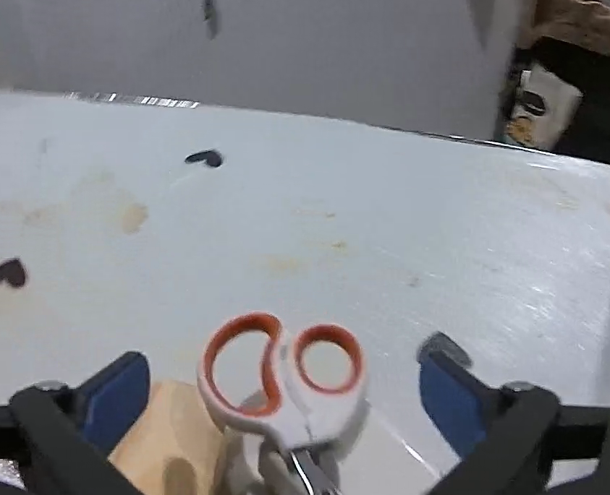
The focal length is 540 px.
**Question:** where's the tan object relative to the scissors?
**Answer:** Just left of the handles

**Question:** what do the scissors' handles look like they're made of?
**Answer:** They look like molded plastic.

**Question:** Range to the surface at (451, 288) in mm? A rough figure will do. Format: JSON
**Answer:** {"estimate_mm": 290}

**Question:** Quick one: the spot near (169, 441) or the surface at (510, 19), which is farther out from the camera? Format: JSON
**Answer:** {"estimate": "surface at (510, 19)"}

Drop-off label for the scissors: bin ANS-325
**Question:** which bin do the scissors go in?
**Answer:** They go in bin ANS-325.

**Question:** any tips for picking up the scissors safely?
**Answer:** Grip them by the handles and keep the blades pointed away from people.

